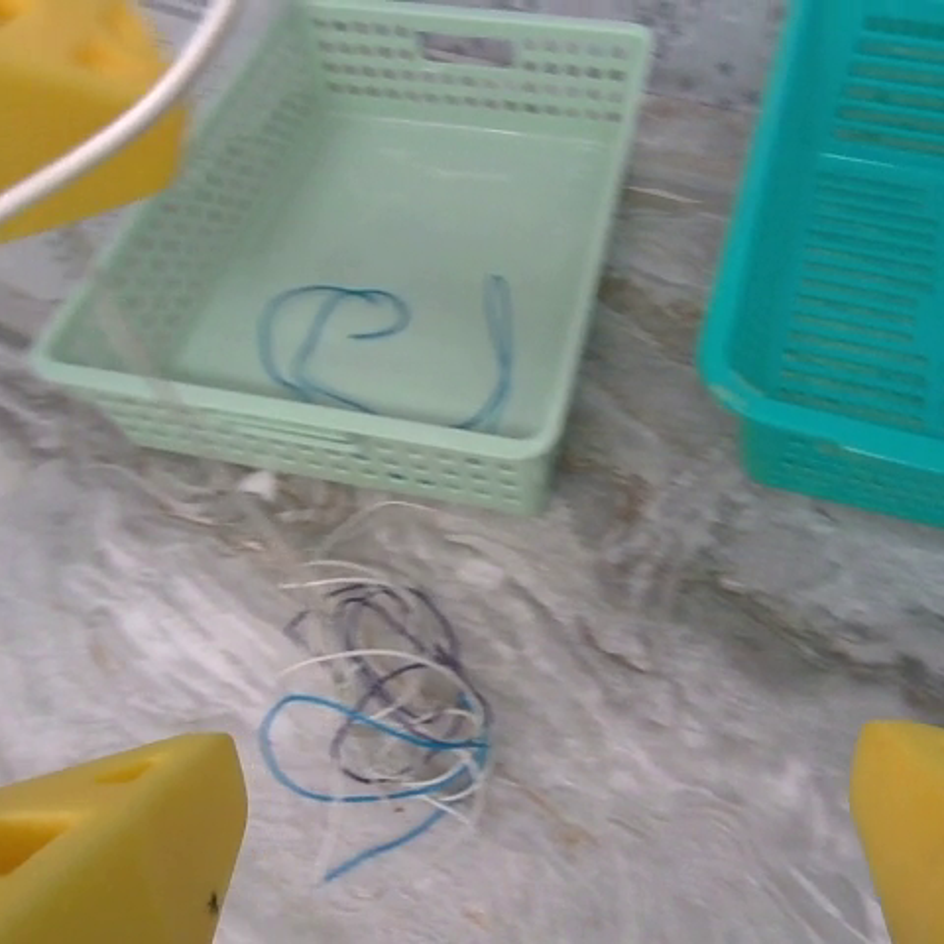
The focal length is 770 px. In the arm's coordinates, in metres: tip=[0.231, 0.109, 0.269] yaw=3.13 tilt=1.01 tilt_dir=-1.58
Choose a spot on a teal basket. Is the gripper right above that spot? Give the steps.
Teal basket: at (935, 335)
Going straight down, the gripper lands at: (554, 904)
Error right in the picture ≈ 0.234 m
Error up in the picture ≈ 0.288 m
Picture right, in the arm's axes = (cos(yaw), sin(yaw)) = (cos(3.13), sin(3.13)) = (-1.000, 0.012)
Picture up, in the arm's axes = (-sin(yaw), cos(yaw)) = (-0.012, -1.000)
Move = error right × picture right + error up × picture up = 0.234 × (-1.000, 0.012) + 0.288 × (-0.012, -1.000) = (-0.237, -0.285) m
Target = tip + move = (0.231, 0.109) + (-0.237, -0.285) = (-0.006, -0.176) m
Distance to move = √((-0.237)² + (-0.285)²) = 0.371 m
Lined up (within 0.02 m)? 0.371 ≥ 0.02, so no
